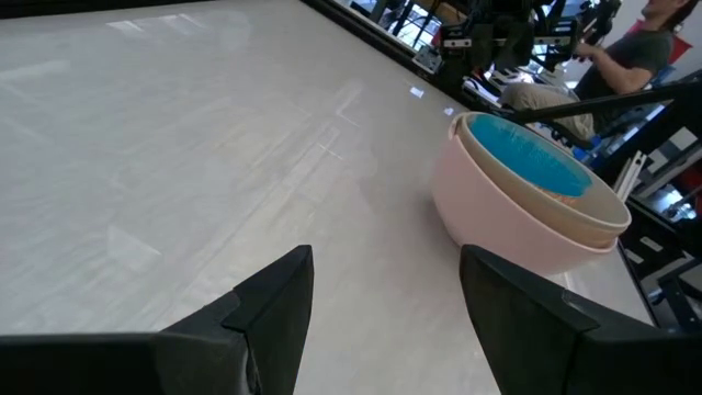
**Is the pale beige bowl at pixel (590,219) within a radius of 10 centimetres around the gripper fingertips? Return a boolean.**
false

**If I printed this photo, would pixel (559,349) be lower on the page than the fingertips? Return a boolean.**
true

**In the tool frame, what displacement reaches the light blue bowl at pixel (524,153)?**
17.0 centimetres right, 2.6 centimetres down, 27.5 centimetres forward

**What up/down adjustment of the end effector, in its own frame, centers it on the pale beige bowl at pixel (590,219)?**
4.4 centimetres down

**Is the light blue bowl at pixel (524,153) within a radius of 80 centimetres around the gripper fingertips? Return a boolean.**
true

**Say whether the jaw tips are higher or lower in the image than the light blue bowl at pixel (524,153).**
lower

